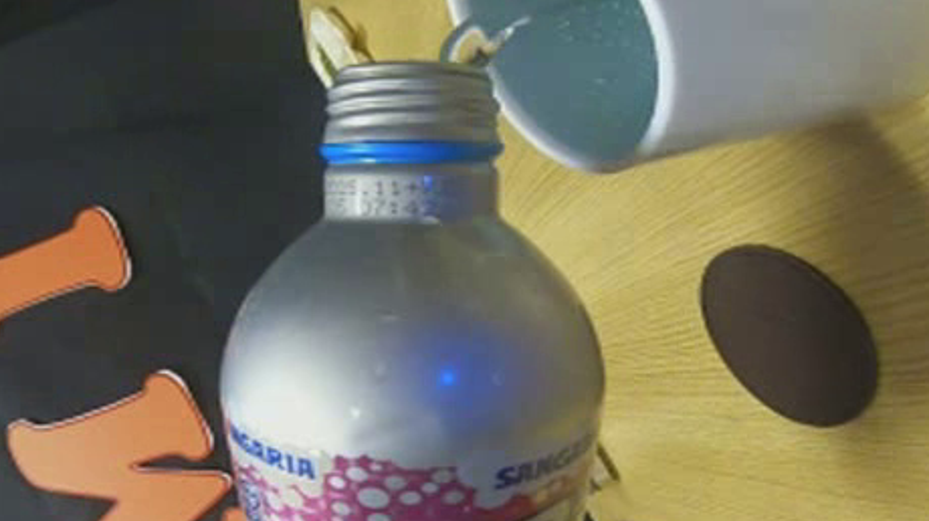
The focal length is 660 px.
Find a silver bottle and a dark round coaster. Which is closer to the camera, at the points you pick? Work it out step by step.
Silver bottle: pixel (417, 382), depth ~ 8.5 cm
Dark round coaster: pixel (792, 342), depth ~ 18.2 cm
Depths: 8.5 < 18.2
Closer: silver bottle
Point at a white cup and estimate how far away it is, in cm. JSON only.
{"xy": [740, 15], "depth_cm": 7.9}
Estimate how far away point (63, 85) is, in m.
0.602
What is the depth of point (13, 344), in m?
0.633
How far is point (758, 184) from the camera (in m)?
0.166
